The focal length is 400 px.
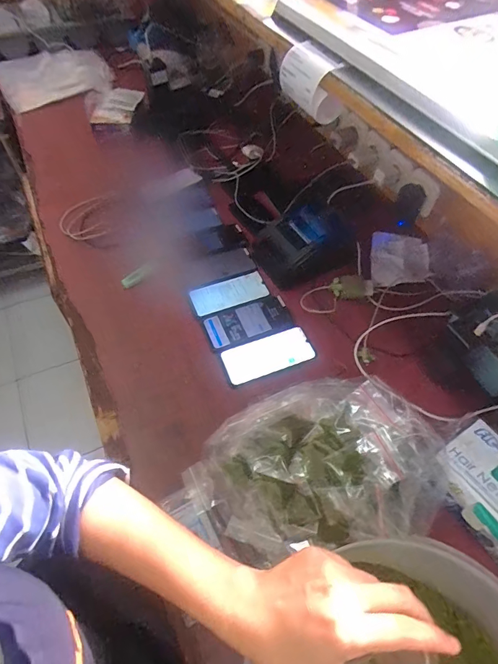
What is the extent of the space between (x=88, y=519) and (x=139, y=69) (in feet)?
4.365

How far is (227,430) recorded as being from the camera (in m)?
0.576

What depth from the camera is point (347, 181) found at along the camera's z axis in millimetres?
859

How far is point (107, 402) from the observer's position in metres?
0.670

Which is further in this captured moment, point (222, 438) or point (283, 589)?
point (222, 438)

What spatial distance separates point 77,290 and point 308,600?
0.851 metres

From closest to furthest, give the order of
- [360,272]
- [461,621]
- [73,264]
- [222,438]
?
[461,621] < [222,438] < [360,272] < [73,264]

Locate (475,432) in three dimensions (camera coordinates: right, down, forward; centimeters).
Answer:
(32.3, 14.3, 56.9)

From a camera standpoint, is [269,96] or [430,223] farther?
[269,96]

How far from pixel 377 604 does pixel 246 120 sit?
3.835 feet

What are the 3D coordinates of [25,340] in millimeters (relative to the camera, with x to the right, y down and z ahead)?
(-867, 32, 1542)

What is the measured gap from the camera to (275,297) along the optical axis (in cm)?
78.8

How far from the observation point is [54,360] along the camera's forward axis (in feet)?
5.005

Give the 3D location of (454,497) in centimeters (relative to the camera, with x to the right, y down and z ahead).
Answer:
(27.9, 22.4, 54.1)

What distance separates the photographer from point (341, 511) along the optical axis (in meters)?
0.509

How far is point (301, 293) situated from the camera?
2.582 feet

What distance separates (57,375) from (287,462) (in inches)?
49.76

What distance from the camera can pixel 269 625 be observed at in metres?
0.261

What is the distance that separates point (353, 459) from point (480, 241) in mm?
484

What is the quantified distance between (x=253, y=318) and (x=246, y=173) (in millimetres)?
445

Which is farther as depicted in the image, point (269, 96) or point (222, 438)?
point (269, 96)

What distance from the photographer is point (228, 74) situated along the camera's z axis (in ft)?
3.777

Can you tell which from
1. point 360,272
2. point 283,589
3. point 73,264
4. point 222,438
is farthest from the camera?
point 73,264
